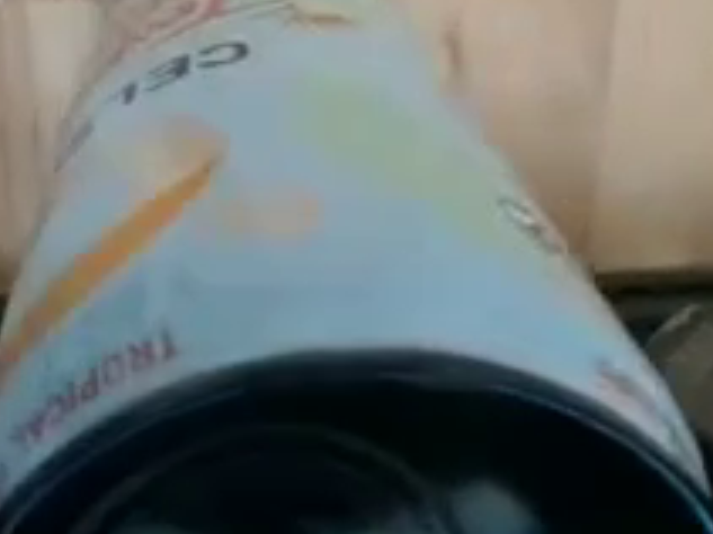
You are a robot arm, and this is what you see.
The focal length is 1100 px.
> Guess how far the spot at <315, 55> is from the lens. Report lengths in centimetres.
11.0 centimetres.
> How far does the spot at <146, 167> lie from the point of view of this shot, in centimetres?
9.2 centimetres.
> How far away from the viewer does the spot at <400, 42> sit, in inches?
5.0 inches.
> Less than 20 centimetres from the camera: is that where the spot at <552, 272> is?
Yes.
